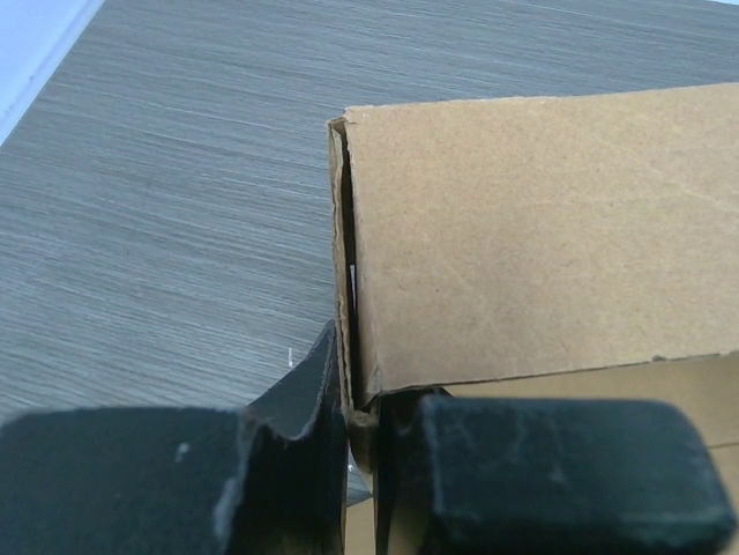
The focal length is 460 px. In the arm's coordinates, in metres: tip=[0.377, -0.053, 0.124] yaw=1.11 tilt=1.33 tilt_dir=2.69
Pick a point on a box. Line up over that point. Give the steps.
Box: at (535, 248)
Spot straight below the gripper: (360, 335)
Gap right in the picture ≈ 0.035 m
Gap up in the picture ≈ -0.005 m, after correcting for the viewing angle (in raw pixels, the point is above the landing spot)
Picture right, in the arm's axes = (cos(yaw), sin(yaw)) = (cos(1.11), sin(1.11)) = (0.445, 0.896)
Picture up, in the arm's axes = (-sin(yaw), cos(yaw)) = (-0.896, 0.445)
Move = gap right · picture right + gap up · picture up = 0.035 · (0.445, 0.896) + (-0.005) · (-0.896, 0.445) = (0.020, 0.029) m
Target = tip + move = (0.377, -0.053) + (0.020, 0.029) = (0.397, -0.024) m
Length of the move = √(0.020² + 0.029²) = 0.035 m
Lined up before moving (within 0.02 m)? 0.035 ≥ 0.02, so no
